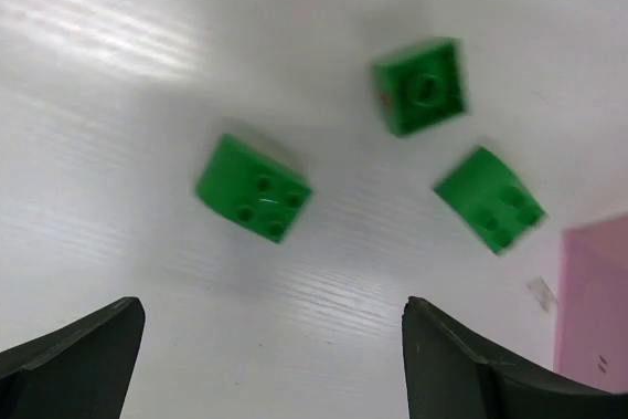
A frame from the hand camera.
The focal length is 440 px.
- For the dark green brick seen at <418, 80> to reach the dark green lego seen at <481, 190>, which vertical direction in the image does it need to move?
A: down B: up
- A: down
- If the camera stays put, does the dark green lego seen at <481, 190> need to go right or left to end up horizontally centred?
A: right B: left
- B: left
- Is the dark green brick seen at <418, 80> placed to the right of the hand?
A: Yes B: No
- A: Yes
- So if the arm pushes the gripper 3.2 cm forward, do the fingertips end up past the dark green lego seen at <481, 190> or not?
A: Yes B: No
- B: No
